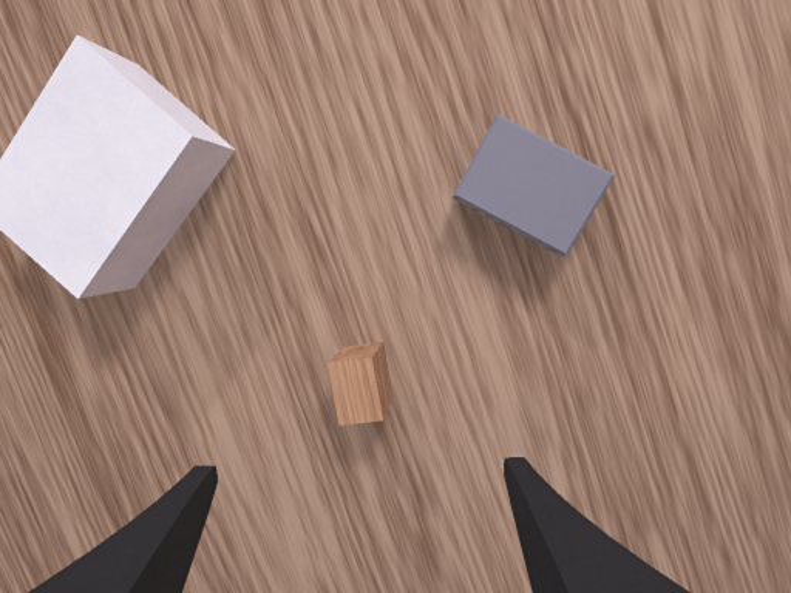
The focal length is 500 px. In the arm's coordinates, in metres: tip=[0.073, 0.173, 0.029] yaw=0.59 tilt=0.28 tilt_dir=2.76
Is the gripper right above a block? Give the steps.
Block: at (360, 383)
Where the gripper would land: (399, 381)
Offset right in the picture ≈ -0.013 m
Offset up in the picture ≈ 0.008 m
Picture right, in the arm's axes = (cos(yaw), sin(yaw)) = (cos(0.59), sin(0.59)) = (0.831, 0.556)
Picture up, in the arm's axes = (-sin(yaw), cos(yaw)) = (-0.556, 0.831)
Move = offset right × picture right + offset up × picture up = -0.013 × (0.831, 0.556) + 0.008 × (-0.556, 0.831) = (-0.015, -0.001) m
Goal = tip + move = (0.073, 0.173) + (-0.015, -0.001) = (0.058, 0.172) m
Length of the move = √((-0.015)² + (-0.001)²) = 0.015 m
Lined up (within 0.02 m)? 0.015 < 0.02, so yes
